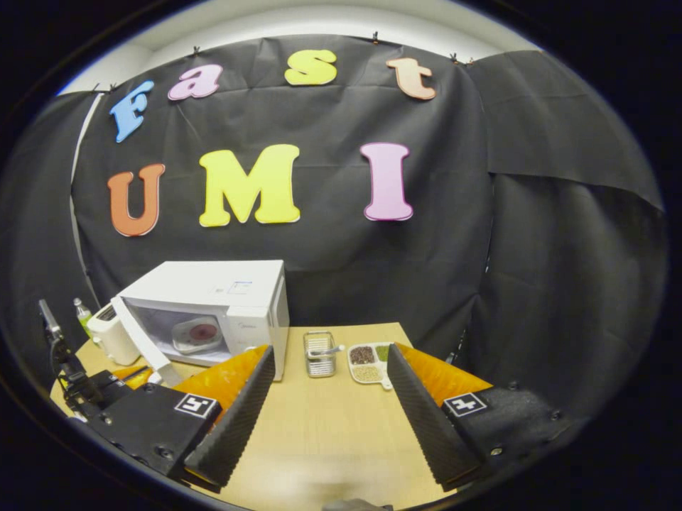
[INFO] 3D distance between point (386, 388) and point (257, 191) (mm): 738
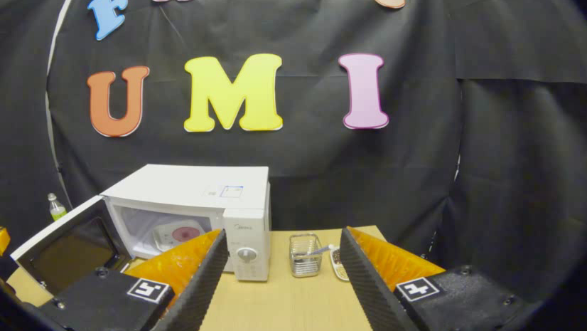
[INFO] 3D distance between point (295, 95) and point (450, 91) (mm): 610
